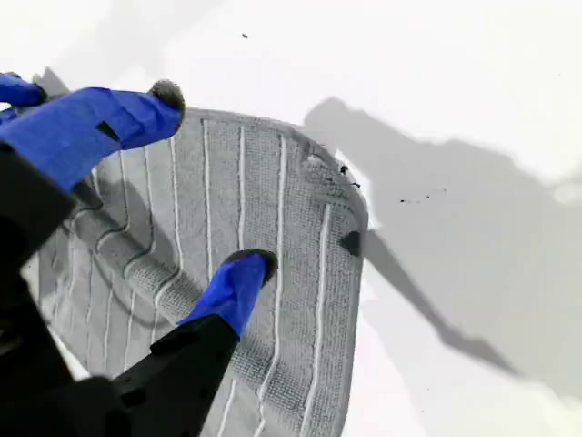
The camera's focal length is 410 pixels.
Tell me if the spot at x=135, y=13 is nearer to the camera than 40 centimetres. yes
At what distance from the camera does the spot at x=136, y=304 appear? 31 centimetres
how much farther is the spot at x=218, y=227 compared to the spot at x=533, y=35 10 centimetres
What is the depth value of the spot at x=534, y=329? 14 centimetres
